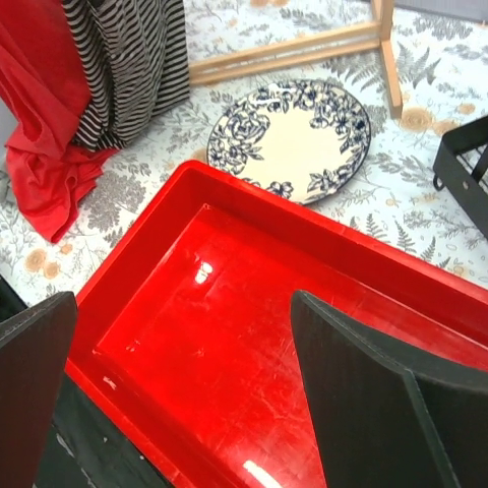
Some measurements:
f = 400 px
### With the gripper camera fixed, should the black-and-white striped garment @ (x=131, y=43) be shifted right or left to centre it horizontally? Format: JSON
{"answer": "right"}

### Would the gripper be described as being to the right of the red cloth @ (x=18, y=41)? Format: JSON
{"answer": true}

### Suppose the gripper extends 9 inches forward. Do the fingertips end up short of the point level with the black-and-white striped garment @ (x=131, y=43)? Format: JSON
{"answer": true}

